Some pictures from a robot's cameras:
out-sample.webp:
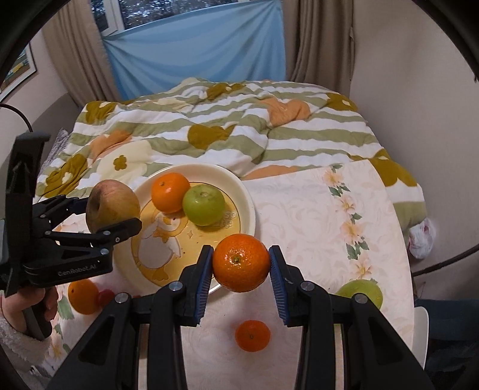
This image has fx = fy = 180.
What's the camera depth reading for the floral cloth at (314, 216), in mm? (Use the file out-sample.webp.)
237

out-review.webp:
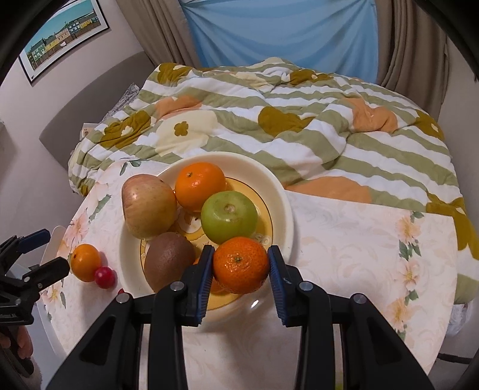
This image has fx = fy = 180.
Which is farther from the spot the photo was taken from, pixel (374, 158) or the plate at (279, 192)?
pixel (374, 158)

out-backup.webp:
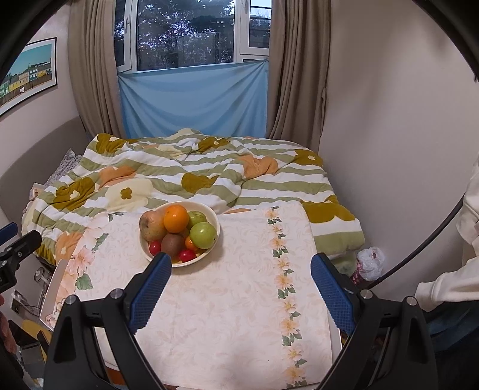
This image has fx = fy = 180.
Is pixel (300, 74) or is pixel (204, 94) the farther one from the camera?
pixel (204, 94)

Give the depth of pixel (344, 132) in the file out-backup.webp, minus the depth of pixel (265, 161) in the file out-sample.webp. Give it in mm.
383

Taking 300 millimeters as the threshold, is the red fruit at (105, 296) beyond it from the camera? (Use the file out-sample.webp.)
no

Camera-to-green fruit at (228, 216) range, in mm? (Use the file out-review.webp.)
148

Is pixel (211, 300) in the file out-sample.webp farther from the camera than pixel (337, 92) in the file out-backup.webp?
no

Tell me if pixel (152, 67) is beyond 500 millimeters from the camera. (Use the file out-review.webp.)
yes

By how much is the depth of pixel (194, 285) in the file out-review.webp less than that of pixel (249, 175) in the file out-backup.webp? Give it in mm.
859

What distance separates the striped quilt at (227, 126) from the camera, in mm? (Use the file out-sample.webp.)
671

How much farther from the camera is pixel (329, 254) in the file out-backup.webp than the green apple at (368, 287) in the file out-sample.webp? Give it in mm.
427

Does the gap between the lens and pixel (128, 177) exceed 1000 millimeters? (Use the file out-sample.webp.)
no

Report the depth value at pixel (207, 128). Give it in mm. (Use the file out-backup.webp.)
1501

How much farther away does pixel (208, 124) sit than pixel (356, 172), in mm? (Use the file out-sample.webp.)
445

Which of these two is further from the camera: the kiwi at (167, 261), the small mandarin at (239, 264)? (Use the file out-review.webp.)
kiwi

